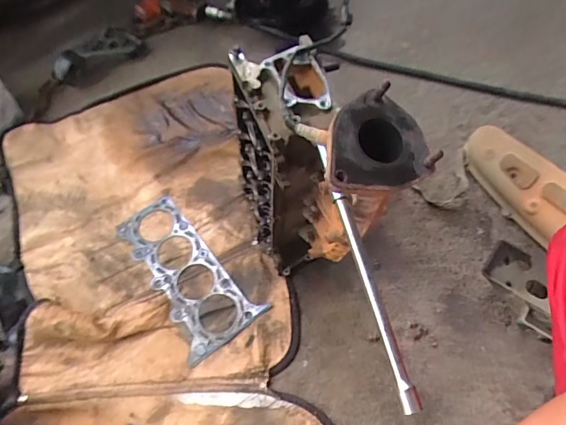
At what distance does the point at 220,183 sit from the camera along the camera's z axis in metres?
0.898

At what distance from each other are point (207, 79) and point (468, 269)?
2.396 feet

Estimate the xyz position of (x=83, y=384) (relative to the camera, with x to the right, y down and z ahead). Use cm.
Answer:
(-32.7, 28.1, 71.4)

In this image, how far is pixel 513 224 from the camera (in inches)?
31.99

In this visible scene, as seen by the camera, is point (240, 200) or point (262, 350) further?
point (240, 200)

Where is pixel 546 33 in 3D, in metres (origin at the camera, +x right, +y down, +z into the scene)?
(0.606, -0.411, 1.003)

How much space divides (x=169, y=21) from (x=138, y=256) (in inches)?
30.74

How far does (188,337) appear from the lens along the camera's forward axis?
29.98 inches

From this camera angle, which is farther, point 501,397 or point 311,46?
point 501,397

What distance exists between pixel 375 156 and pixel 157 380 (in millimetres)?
528

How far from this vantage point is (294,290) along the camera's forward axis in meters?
0.799

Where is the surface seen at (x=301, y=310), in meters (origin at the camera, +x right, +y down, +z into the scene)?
(0.034, 0.176, 0.781)

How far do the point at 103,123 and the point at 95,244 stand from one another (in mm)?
308

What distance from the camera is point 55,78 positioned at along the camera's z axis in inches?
43.71

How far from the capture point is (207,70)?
105.1 cm

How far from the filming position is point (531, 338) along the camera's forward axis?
0.717 m

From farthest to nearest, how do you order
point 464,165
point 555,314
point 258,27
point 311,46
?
point 258,27 > point 464,165 > point 311,46 > point 555,314

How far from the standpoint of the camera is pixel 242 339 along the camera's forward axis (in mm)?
754

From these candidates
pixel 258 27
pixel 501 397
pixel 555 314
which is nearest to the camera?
pixel 555 314

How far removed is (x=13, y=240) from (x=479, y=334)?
0.890 m

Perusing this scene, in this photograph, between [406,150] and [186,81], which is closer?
[406,150]

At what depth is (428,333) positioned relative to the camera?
73.6 centimetres

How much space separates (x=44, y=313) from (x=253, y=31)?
2.710 ft
